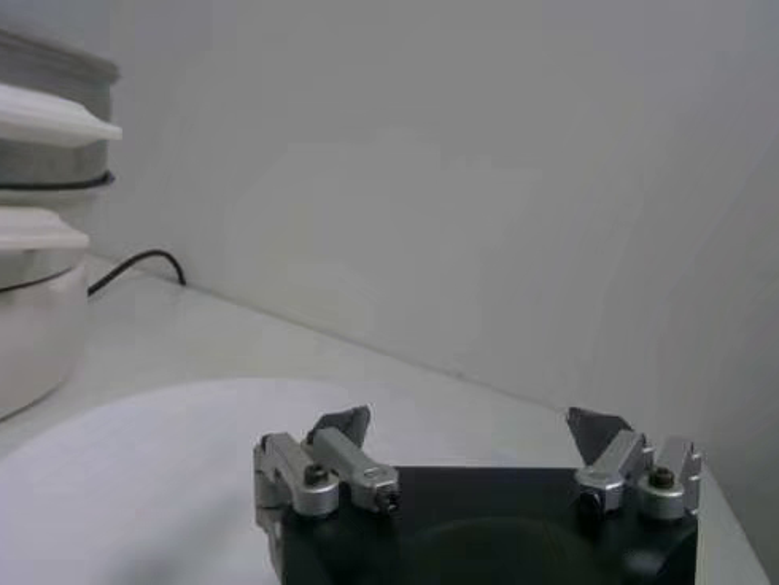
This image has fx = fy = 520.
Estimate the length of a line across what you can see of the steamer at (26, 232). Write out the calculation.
Real size ≈ 20.2 cm
Edges: (26, 37), (26, 406)
Apparent size = 406 - 37 = 369 px
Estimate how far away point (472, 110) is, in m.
0.483
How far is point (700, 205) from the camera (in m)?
0.452
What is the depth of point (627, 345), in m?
0.490
